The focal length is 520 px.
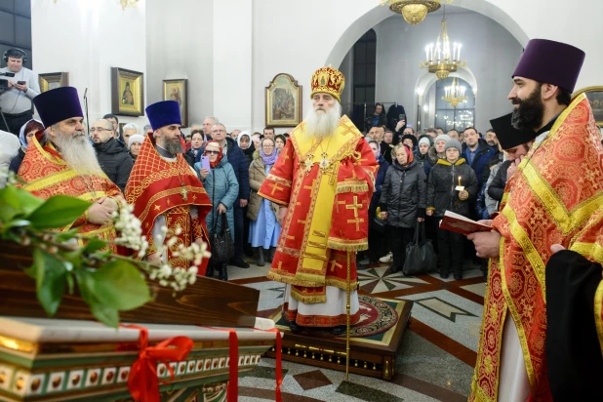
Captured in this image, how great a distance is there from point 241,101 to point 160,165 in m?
8.19

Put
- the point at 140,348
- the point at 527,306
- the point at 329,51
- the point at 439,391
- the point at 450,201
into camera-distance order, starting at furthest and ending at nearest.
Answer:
the point at 329,51, the point at 450,201, the point at 439,391, the point at 527,306, the point at 140,348

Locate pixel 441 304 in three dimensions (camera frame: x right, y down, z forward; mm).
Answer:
(1445, 1073, 5328)

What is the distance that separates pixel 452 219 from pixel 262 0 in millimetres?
10558

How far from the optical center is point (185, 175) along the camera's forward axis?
12.2ft

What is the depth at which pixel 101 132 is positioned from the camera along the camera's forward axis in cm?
534

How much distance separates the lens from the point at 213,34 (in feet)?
39.6

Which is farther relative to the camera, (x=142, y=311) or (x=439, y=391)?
(x=439, y=391)

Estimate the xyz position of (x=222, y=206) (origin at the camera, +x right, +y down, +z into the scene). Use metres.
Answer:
(-0.92, 0.06, 6.07)

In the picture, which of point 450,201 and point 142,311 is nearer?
point 142,311

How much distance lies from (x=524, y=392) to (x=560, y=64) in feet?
4.55

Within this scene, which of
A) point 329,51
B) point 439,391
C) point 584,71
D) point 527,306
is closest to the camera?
point 527,306

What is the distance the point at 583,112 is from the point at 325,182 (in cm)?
205

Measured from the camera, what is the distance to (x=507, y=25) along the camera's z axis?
10648mm

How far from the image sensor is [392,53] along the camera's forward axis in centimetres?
1844

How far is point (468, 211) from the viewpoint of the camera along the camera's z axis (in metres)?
6.41

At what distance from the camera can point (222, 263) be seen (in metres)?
6.15

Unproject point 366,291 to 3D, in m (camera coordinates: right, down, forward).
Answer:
(0.73, 1.01, 5.80)

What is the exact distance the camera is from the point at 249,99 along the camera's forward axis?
1148 centimetres

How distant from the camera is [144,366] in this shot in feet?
2.67

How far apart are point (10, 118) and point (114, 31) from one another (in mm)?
3385

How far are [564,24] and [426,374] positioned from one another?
27.8 ft

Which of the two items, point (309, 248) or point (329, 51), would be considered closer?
point (309, 248)
